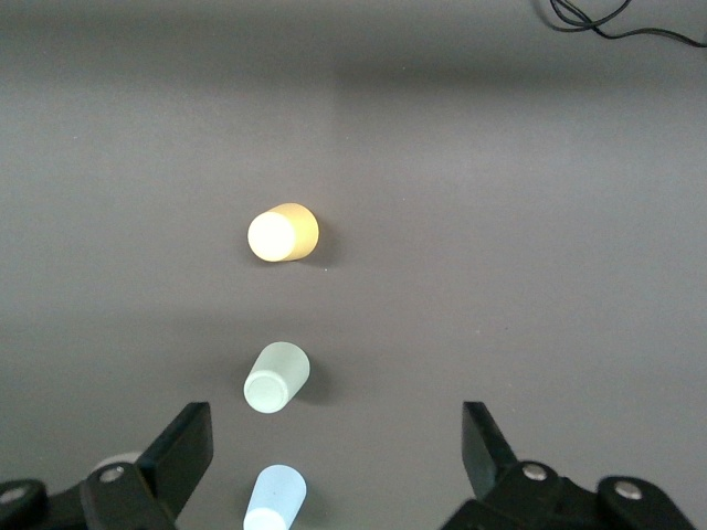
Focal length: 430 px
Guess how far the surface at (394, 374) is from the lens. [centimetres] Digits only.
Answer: 59.8
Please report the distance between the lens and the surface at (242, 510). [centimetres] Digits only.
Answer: 64.8
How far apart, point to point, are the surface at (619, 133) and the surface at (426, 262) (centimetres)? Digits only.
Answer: 28.7
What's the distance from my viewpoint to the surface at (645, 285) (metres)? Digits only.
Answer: 0.553
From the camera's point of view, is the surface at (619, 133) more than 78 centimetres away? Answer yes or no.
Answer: No.
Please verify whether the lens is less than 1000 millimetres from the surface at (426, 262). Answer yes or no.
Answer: Yes.
